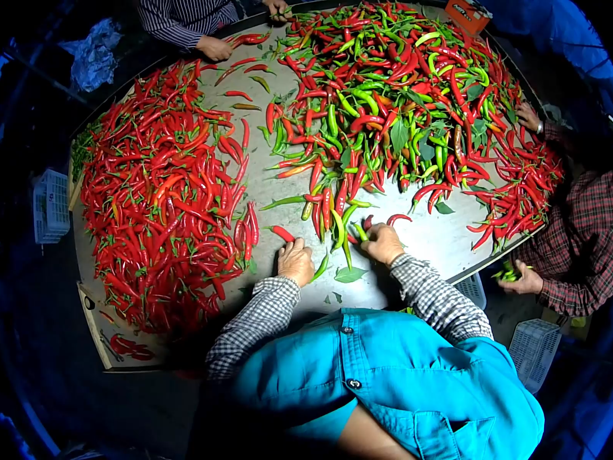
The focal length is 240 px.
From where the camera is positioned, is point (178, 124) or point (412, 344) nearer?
point (412, 344)

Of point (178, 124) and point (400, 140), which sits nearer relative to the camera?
point (400, 140)

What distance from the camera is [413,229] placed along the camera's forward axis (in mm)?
580

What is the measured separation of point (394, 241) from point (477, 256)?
1.058 feet

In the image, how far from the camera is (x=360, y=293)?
58.6 cm

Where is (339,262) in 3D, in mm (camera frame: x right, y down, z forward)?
(85, 83, 598)

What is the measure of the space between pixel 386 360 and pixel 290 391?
0.346ft

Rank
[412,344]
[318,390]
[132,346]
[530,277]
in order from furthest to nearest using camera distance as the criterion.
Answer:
[132,346], [530,277], [412,344], [318,390]

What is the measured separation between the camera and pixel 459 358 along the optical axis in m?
0.194

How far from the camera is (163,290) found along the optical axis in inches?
21.26

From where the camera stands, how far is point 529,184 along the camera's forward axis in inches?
20.56

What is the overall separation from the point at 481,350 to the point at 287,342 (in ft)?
0.837

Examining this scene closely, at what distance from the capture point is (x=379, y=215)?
1.955 feet

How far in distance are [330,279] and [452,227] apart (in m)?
0.376

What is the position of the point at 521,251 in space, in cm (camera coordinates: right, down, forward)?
(81.4, 7.8, 61.2)

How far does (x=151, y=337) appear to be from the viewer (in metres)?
0.610

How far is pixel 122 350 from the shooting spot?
61.2 cm

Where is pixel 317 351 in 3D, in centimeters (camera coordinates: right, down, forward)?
(1.2, 14.3, 25.2)

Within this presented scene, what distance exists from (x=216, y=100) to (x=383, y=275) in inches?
30.00

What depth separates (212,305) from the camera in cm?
59.7

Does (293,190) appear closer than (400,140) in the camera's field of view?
No

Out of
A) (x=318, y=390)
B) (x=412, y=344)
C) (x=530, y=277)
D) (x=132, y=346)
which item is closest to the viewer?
(x=318, y=390)

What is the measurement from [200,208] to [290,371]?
487 mm
